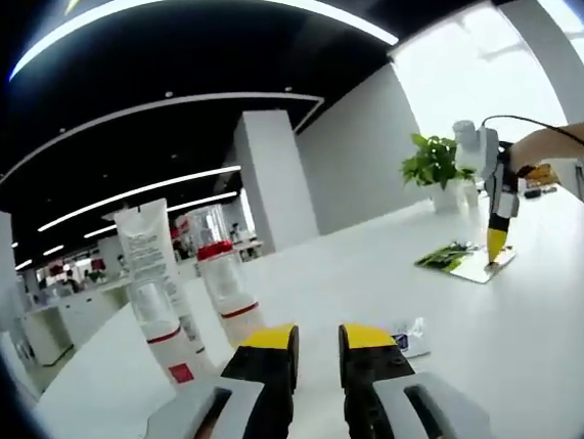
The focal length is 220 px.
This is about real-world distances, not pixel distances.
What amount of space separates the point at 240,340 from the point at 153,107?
2.946 meters

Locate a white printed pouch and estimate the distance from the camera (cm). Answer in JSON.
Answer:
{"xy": [148, 239], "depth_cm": 17.7}

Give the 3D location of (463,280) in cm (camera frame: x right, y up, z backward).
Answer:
(21.7, -7.8, -20.5)

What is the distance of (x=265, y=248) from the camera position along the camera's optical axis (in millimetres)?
3000

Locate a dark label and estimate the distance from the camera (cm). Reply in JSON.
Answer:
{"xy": [409, 338], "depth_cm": 15.5}

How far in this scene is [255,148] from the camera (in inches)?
109.60

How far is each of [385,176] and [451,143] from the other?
6.262ft

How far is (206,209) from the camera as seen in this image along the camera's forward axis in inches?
8.05

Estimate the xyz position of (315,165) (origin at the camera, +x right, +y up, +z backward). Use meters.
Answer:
(0.402, 0.952, -3.718)

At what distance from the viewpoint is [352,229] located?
1.094 metres

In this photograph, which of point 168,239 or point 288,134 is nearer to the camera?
point 168,239

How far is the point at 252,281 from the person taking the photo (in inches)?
22.14

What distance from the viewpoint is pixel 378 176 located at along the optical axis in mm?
2654

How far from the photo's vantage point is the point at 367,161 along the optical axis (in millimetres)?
2749

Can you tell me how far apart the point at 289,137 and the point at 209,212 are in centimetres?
306.8

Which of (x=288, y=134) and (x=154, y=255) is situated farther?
(x=288, y=134)

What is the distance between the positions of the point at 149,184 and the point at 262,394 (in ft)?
16.055

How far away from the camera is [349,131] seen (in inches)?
114.48

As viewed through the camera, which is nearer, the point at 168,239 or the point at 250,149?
the point at 168,239
